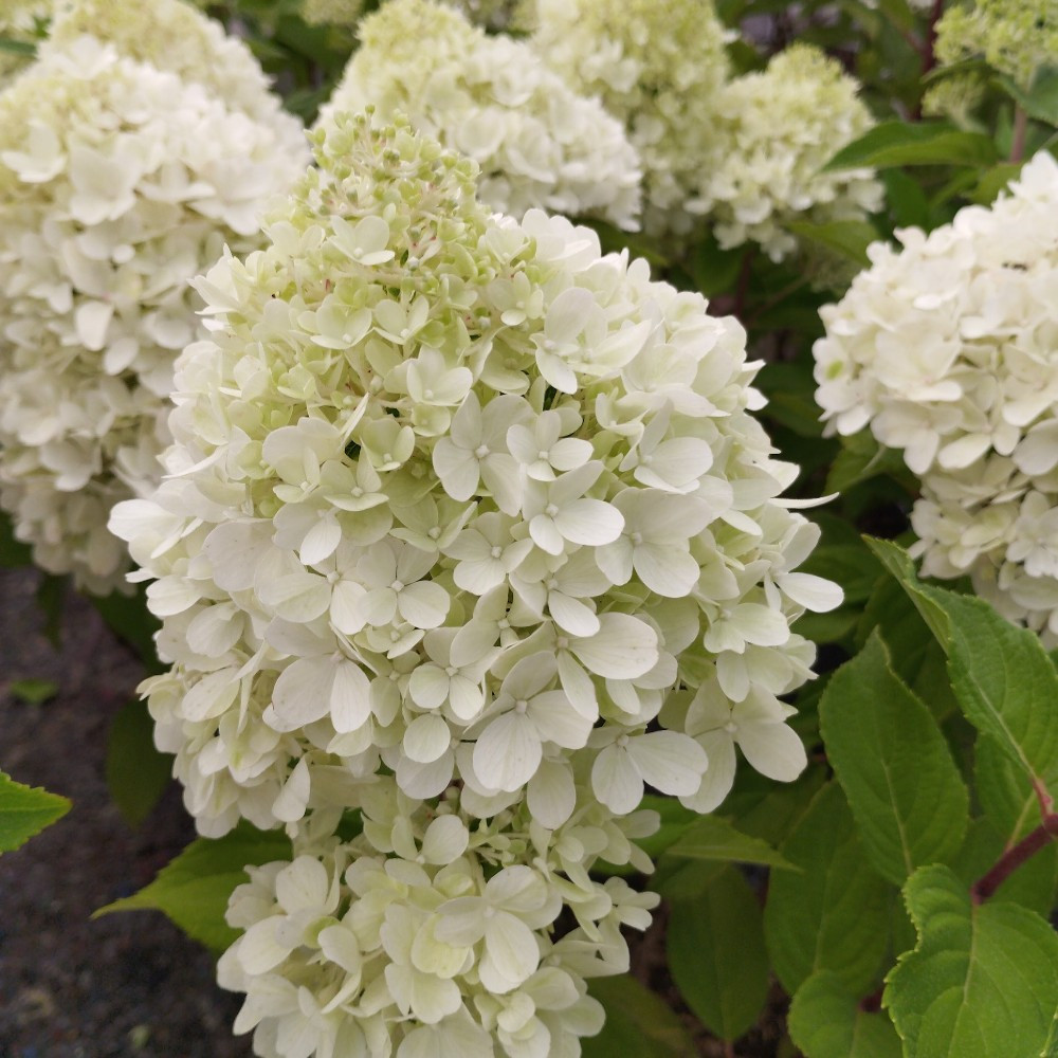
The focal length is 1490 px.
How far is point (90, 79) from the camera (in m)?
0.418
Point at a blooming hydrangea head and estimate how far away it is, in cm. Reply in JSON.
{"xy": [460, 517], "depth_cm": 26.7}
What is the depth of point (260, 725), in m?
0.288
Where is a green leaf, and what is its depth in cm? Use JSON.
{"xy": [893, 767], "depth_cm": 34.2}
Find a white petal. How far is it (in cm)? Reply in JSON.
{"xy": [669, 761], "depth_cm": 28.0}
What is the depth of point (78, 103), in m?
0.409
